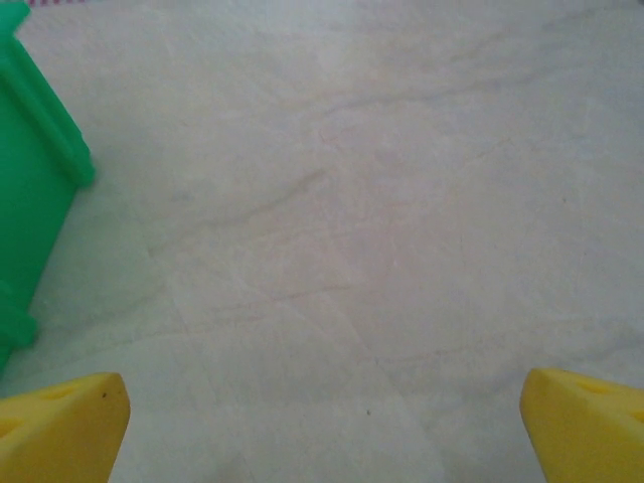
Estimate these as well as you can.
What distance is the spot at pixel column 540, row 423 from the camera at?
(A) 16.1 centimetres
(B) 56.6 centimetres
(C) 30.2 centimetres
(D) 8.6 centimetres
(D) 8.6 centimetres
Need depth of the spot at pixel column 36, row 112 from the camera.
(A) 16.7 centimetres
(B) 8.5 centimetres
(A) 16.7 centimetres
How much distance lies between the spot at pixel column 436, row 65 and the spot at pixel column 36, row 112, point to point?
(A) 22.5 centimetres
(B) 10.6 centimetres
(A) 22.5 centimetres
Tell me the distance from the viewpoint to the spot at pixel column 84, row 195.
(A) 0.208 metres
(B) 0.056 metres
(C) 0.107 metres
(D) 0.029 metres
(A) 0.208 metres
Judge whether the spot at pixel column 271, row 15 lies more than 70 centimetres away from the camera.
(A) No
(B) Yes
(A) No
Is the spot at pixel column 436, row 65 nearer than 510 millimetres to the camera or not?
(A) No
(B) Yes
(B) Yes
